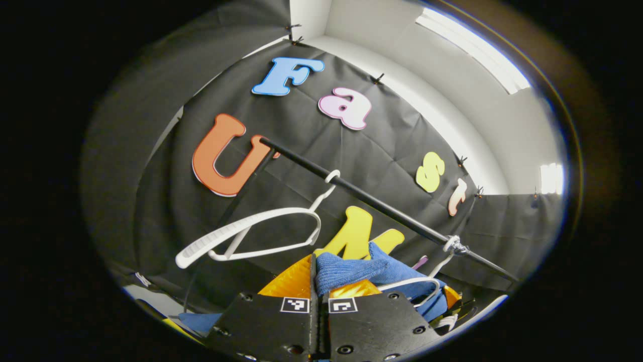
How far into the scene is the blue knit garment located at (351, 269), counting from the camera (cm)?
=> Estimated at 10.3 centimeters.
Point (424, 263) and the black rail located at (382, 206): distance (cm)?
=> The distance is about 75.6 centimeters.
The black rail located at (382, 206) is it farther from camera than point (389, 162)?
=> no
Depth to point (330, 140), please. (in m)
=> Roughly 0.551 meters from the viewpoint.
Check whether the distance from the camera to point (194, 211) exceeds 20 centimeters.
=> yes
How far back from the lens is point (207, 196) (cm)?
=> Depth: 45.6 centimeters.
